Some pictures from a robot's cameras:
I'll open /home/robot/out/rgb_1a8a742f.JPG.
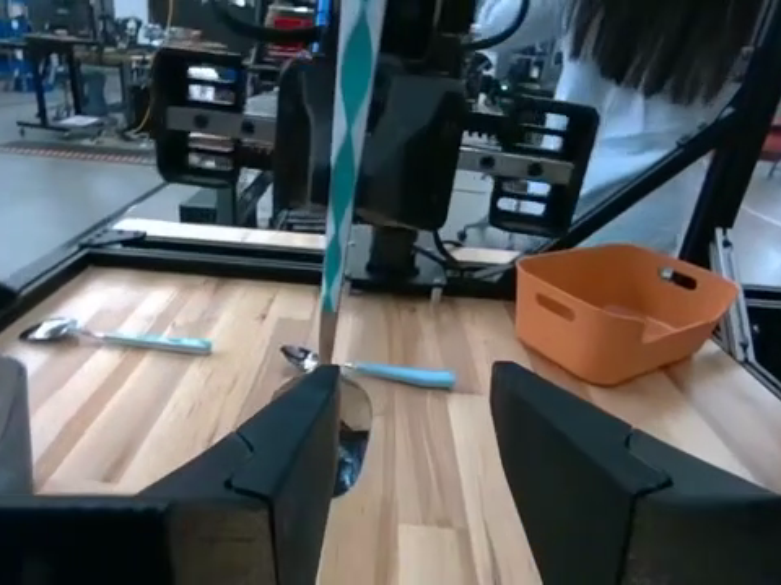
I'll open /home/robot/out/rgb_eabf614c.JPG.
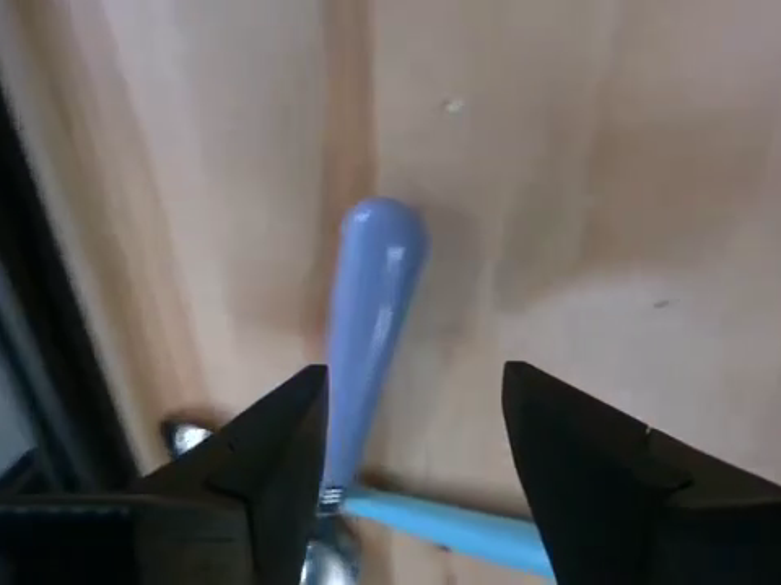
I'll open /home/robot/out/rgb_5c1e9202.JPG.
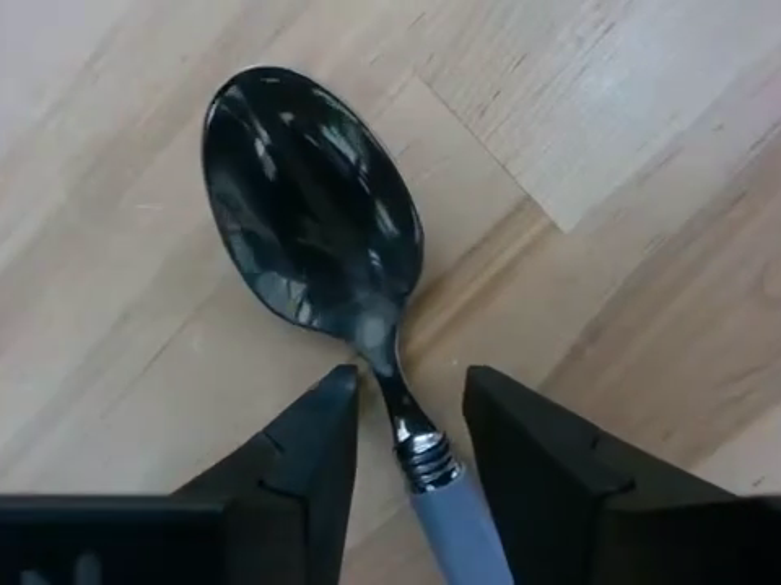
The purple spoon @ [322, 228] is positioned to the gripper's left.
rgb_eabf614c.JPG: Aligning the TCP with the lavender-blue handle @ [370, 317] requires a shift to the left.
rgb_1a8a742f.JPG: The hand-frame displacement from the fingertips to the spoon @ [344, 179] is 1.9 centimeters to the left, 3.6 centimeters up and 5.4 centimeters forward.
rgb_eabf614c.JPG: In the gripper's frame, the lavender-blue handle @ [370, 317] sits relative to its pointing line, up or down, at 1.5 centimeters up.
